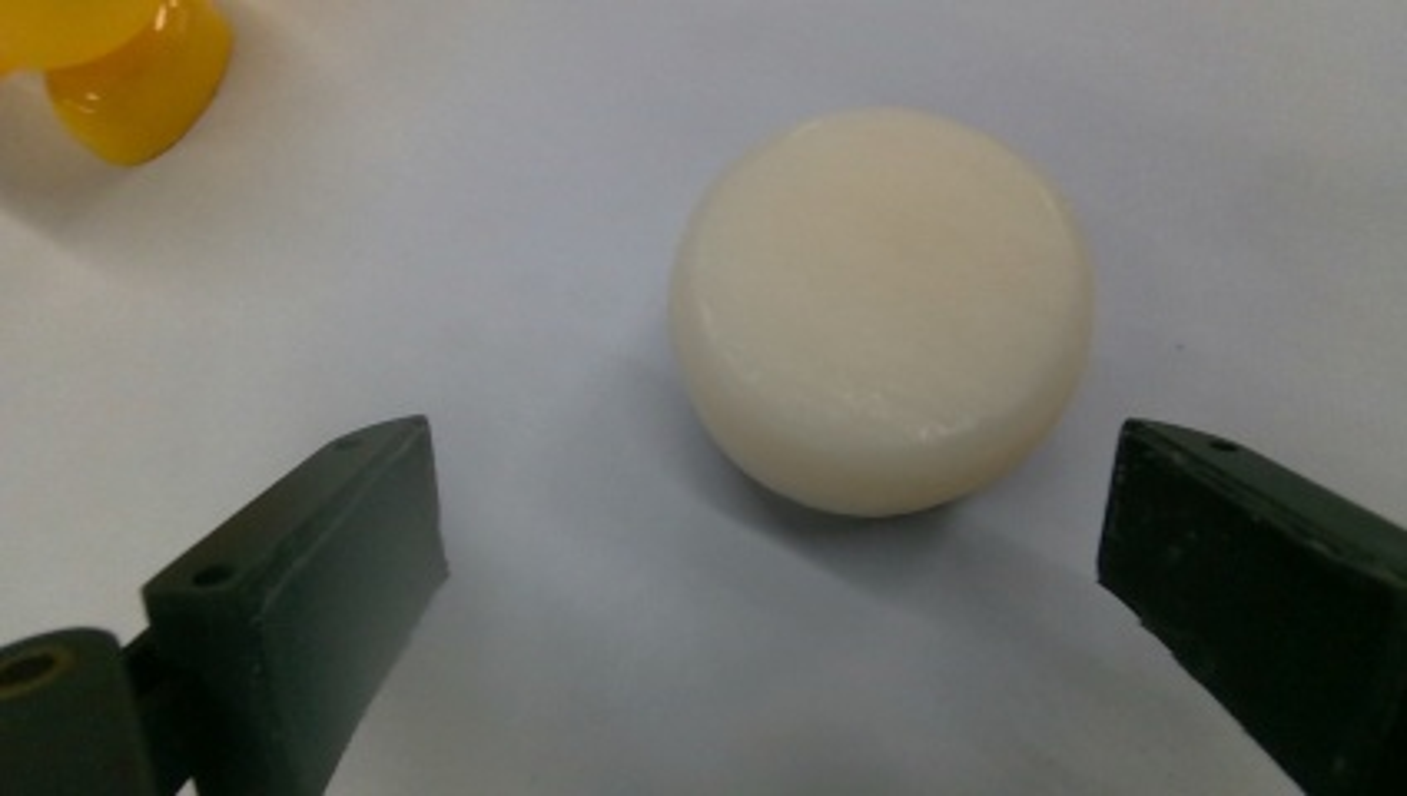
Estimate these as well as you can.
The cream ball seen at (881, 306) measures 62 millimeters across.
Along the camera's viewing axis, the cream ball seen at (881, 306) is 104 millimeters out.
